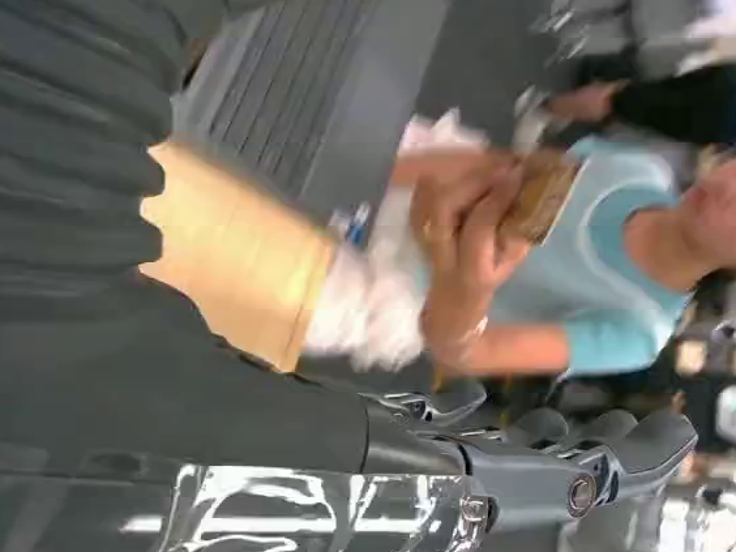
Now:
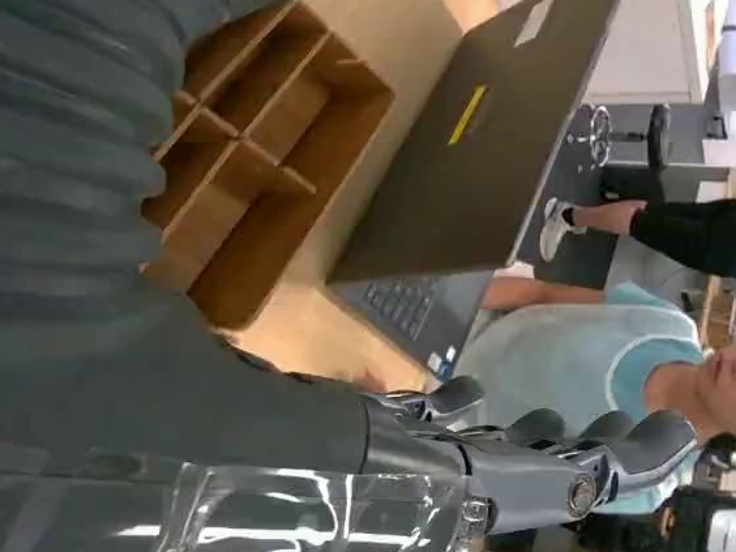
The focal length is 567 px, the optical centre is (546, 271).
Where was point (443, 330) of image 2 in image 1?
[346, 179]
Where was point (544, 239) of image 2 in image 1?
[520, 135]
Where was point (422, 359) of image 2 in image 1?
[321, 220]
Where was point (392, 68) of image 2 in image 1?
out of view
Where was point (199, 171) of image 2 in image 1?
out of view
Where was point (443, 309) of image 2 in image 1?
[338, 159]
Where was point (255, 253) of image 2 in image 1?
out of view
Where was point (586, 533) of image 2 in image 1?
hidden
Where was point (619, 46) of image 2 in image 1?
out of view
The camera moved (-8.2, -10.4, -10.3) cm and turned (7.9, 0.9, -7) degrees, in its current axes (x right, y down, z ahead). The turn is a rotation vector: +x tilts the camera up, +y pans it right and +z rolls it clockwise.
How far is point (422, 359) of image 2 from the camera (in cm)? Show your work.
In image 1: (321, 220)
Lens distortion: small
Without the rotation = (321, 220) rotated by (-7.9, -0.9, 7) degrees = (315, 270)
Shift in x = 315 − 422 = -107 px
Pixels from centre = 315 − 546 = -231 px
Depth = (focal length × move right − pixels from centre × move ahead) ÷ shift = (567 × (-8.2) − (-231) × (-10.3)) ÷ (-107) = (-4649.4 − 2379.3) ÷ (-107) = -7028.7 ÷ (-107) = 65.7 cm
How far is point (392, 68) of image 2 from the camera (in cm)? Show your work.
In image 1: out of view, so can't triangulate
Estimated depth ≈ 57.7 cm
